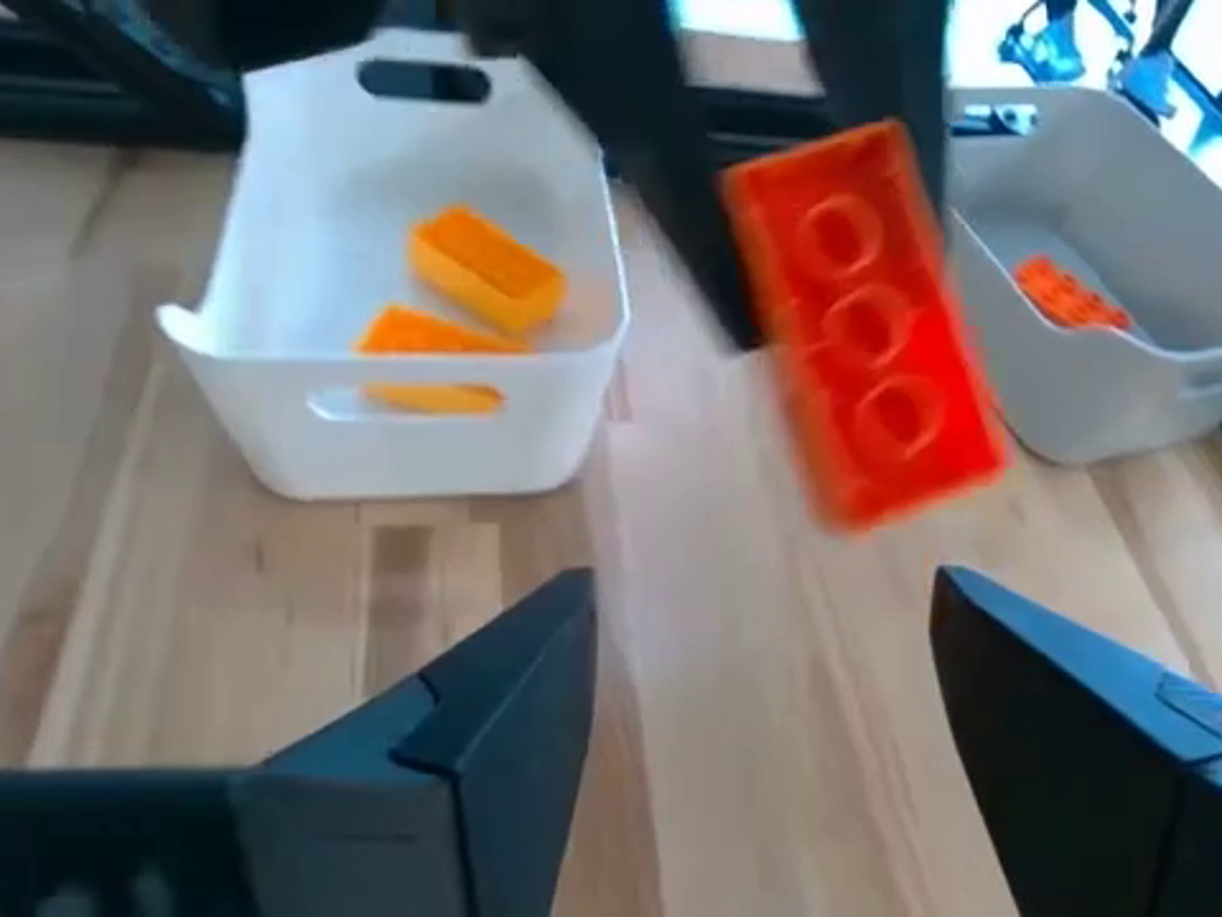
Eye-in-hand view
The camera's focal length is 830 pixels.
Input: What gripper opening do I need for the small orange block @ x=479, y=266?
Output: 3.7 centimeters
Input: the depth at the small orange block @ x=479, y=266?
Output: 36.4 centimeters
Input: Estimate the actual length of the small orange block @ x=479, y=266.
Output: 7.1 centimeters
